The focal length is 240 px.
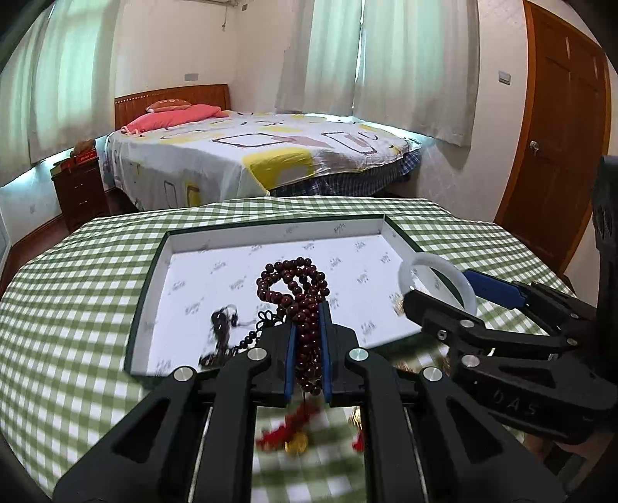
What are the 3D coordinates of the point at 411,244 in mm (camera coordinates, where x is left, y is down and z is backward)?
(-141, -7, -308)

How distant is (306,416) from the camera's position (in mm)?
147

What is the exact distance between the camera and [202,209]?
41.5cm

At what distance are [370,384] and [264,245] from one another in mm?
284

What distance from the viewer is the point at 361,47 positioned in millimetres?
1282

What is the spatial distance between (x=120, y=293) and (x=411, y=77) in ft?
5.839

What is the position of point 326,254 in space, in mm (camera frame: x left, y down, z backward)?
(-24, 6, -323)

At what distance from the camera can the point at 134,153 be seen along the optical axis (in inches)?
35.38

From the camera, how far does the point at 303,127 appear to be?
1.097m

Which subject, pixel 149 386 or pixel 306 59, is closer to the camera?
pixel 149 386

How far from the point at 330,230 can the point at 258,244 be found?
10.7cm

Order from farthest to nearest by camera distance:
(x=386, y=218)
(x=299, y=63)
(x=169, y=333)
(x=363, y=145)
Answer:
(x=299, y=63) → (x=363, y=145) → (x=386, y=218) → (x=169, y=333)

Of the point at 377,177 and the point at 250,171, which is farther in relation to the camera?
the point at 377,177

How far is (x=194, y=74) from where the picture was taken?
1.848 meters

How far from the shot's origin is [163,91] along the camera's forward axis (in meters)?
1.652

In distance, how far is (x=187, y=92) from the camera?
187.1 centimetres

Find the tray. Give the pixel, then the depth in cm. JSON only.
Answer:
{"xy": [270, 240], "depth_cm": 33.1}

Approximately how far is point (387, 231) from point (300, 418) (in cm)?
29.5
